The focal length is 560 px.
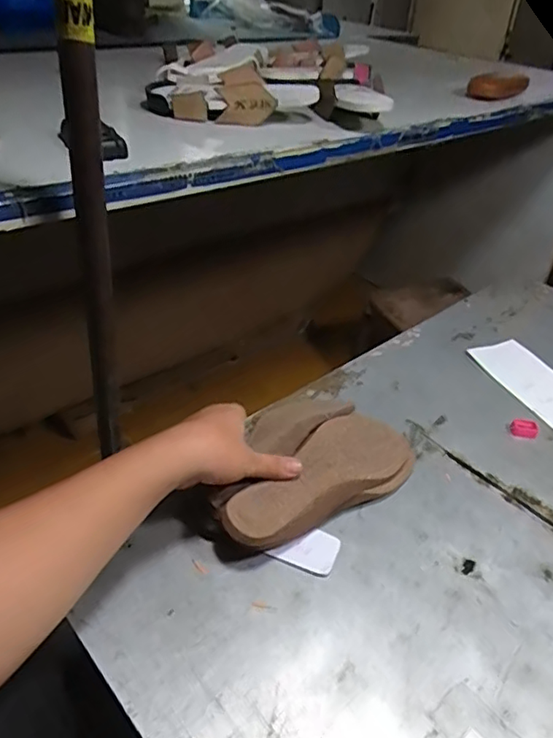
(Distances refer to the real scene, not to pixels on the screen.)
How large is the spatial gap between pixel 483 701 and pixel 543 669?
6.8 cm

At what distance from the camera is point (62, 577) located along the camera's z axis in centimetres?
40.7

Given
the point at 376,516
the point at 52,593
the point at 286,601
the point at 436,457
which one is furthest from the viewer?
the point at 436,457

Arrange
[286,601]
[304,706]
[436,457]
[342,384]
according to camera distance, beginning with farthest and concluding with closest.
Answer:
[342,384] > [436,457] > [286,601] > [304,706]

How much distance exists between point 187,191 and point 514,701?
57.6cm

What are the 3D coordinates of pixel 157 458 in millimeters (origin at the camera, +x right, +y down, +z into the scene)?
(-101, 77, 480)

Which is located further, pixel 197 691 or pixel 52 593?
pixel 197 691

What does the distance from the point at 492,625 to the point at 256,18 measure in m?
1.68

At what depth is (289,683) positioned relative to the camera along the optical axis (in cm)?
47.3

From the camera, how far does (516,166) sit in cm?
152.6

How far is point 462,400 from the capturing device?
0.80 meters

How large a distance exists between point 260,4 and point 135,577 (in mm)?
1669

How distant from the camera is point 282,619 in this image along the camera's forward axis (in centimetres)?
51.9

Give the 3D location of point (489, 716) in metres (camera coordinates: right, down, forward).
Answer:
(0.177, 0.288, 0.466)

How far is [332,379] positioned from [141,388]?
2.510 feet

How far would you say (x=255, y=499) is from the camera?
566 millimetres

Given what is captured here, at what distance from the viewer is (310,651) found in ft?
1.63

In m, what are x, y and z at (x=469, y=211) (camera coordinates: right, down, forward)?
(0.570, -0.465, 1.659)

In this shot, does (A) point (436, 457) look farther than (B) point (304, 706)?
Yes

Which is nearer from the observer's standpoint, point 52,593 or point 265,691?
point 52,593

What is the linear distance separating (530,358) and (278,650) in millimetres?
610

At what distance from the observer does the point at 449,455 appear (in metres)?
0.71

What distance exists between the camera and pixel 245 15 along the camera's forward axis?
5.343 feet
